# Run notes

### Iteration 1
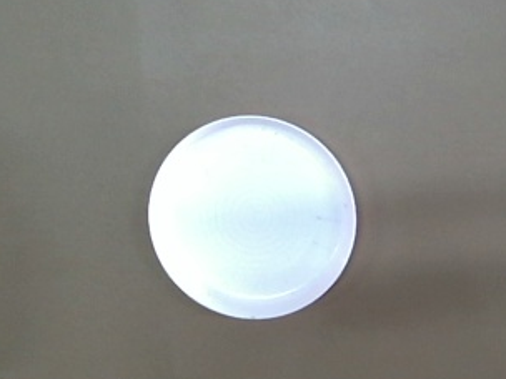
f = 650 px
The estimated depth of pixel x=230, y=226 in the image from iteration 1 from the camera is 0.60 metres.
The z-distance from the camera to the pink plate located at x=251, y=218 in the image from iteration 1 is 0.59 metres.

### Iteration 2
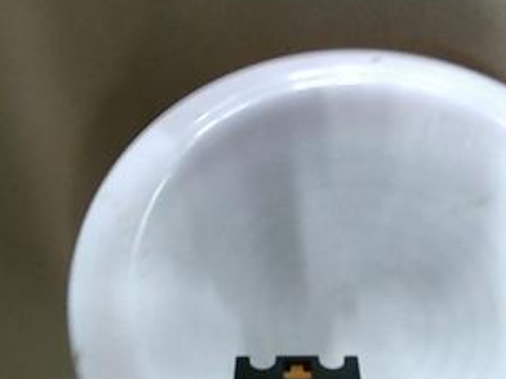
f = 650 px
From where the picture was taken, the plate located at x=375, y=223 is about 0.20 metres away.
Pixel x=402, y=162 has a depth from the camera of 0.19 metres.
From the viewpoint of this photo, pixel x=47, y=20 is 0.21 metres away.

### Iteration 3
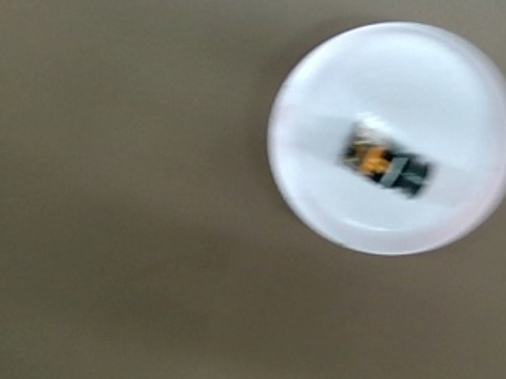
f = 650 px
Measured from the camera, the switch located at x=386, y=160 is 0.47 metres away.
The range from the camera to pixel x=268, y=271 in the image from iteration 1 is 0.59 metres.

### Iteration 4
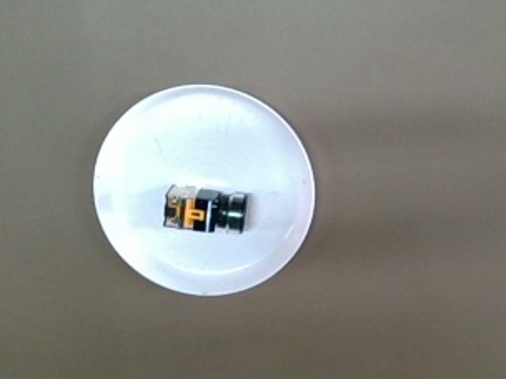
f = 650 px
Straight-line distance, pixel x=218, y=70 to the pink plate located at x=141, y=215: 0.14 metres.
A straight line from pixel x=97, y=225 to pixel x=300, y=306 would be 0.19 metres long.

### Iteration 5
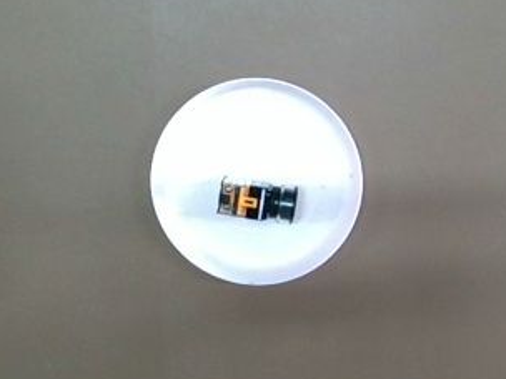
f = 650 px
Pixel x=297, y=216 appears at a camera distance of 0.59 metres.

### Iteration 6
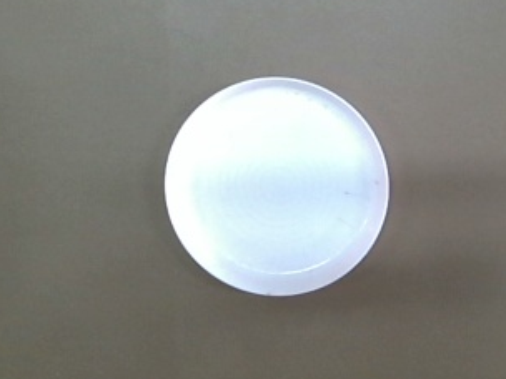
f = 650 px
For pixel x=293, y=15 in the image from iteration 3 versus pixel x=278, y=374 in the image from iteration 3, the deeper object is pixel x=278, y=374 in the image from iteration 3.
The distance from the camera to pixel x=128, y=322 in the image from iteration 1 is 0.63 metres.
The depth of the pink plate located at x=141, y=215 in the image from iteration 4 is 0.58 metres.
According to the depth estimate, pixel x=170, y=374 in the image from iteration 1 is 0.63 metres from the camera.
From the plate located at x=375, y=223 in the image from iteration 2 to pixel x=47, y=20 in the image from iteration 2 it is 0.12 metres.
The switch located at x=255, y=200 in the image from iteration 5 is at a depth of 0.56 metres.
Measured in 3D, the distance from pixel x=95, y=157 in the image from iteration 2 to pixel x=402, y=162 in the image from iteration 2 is 0.10 metres.
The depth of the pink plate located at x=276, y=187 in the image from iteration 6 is 0.55 metres.
